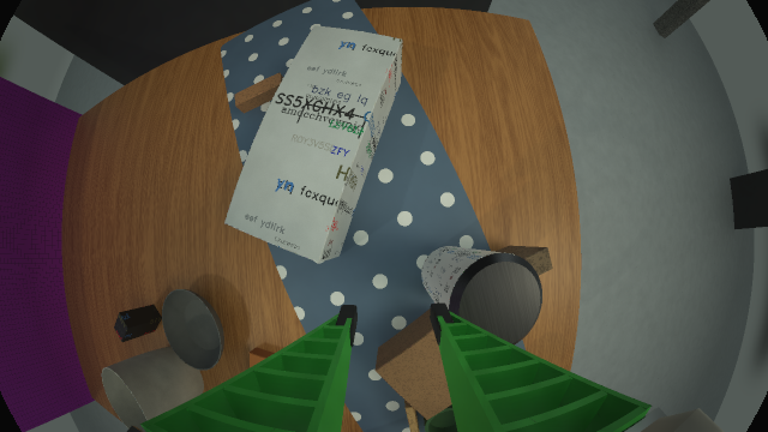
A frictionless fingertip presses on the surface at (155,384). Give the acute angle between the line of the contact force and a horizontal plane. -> 1°
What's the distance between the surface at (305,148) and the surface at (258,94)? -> 13.3 cm
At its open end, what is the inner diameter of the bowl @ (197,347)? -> 9.6 cm
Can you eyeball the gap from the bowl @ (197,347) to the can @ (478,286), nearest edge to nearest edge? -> 21.7 cm
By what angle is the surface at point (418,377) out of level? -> 0°
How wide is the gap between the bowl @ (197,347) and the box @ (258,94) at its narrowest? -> 21.4 cm
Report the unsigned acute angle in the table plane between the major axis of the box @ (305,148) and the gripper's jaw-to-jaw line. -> 71°
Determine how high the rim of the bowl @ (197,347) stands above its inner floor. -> 2.6 cm
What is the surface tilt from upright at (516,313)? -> 90°
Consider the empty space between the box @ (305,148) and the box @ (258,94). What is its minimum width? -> 3.5 cm
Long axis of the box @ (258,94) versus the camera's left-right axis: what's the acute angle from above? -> 19°
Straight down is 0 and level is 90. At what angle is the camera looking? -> 5°
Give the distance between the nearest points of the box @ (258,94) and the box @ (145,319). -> 29.3 cm
